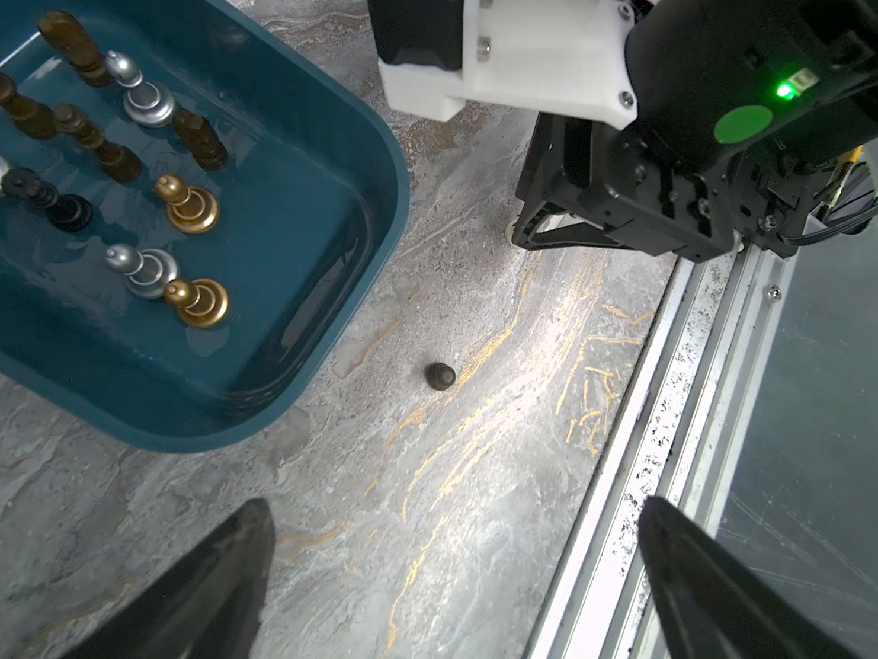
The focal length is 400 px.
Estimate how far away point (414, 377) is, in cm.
23.6
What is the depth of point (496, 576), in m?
0.226
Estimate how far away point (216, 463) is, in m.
0.206
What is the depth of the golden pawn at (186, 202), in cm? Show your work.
True span ≈ 2.3 cm
Edges: (175, 226), (193, 187)
Span in pixels = √((193 − 175)² + (226 − 187)²) = 43 px
Distance = focal length × true span ÷ span in pixels = 400 × 2.3 ÷ 43 = 21.4 cm
